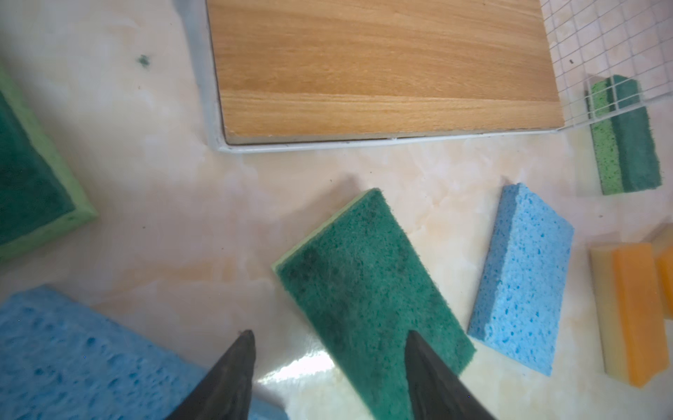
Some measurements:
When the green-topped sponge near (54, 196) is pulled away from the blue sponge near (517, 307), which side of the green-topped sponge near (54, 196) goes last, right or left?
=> right
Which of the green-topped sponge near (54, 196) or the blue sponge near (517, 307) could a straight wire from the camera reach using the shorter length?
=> the green-topped sponge
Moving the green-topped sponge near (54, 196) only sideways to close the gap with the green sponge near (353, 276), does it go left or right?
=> right
